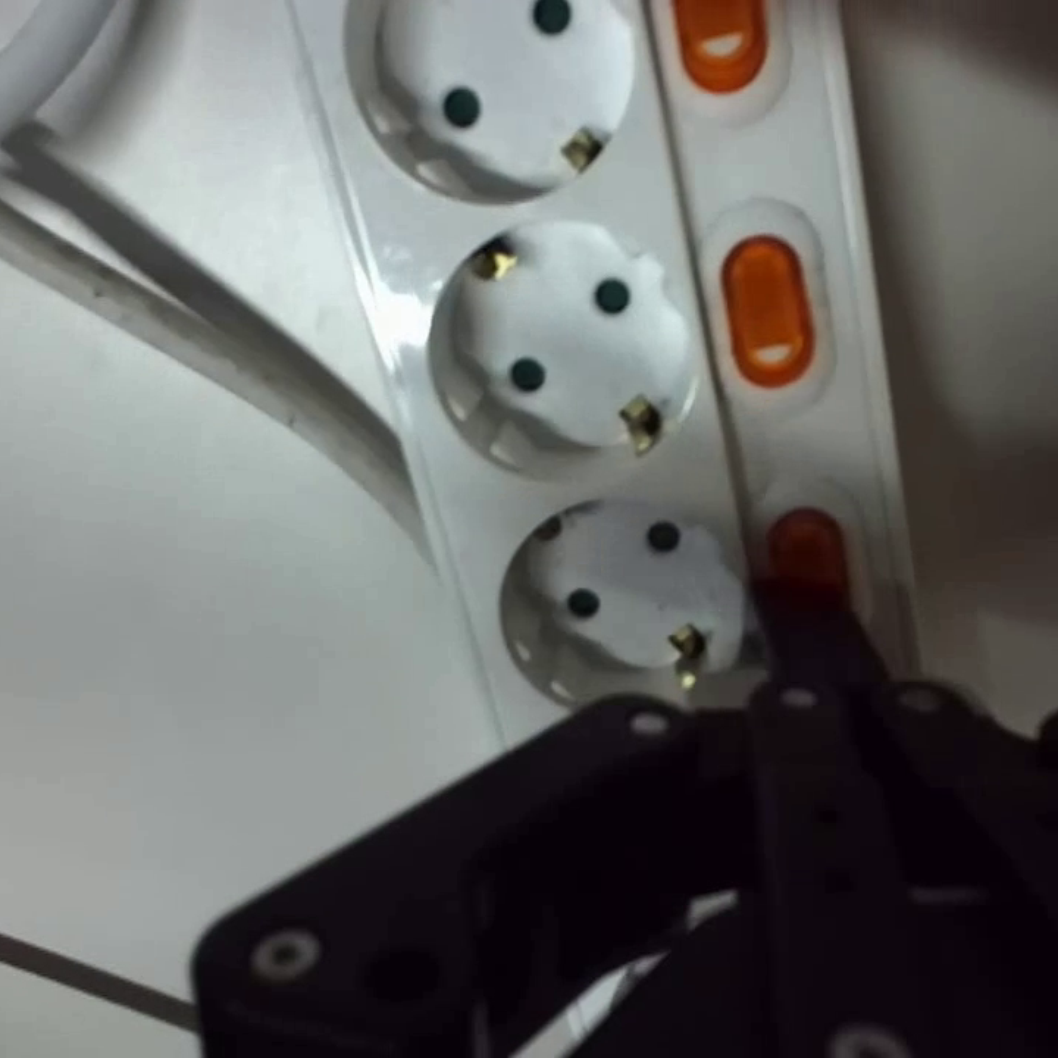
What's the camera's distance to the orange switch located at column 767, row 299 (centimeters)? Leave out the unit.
15.4
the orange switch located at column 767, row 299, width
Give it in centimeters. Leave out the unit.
1.1
